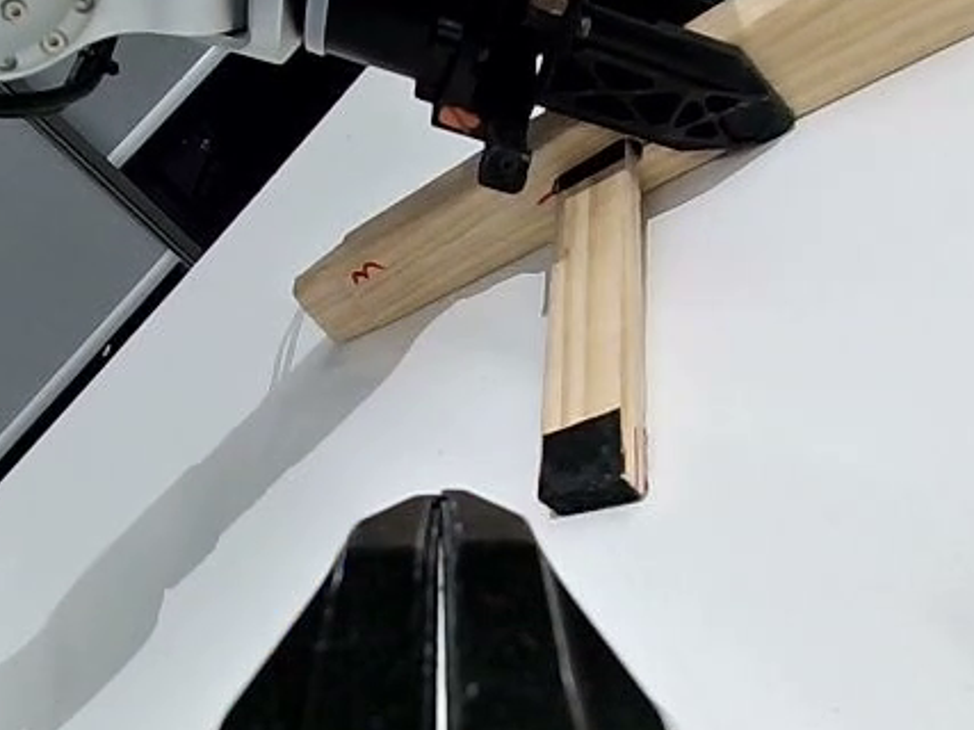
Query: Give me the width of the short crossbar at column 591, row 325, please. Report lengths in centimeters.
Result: The short crossbar at column 591, row 325: about 3.0 cm.
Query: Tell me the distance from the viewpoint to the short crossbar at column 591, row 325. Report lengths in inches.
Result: Looks like 8.0 in.
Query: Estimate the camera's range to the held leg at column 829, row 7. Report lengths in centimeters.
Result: The depth is 19.2 cm.
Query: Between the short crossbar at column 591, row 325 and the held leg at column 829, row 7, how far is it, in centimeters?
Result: 10.8 cm or so.
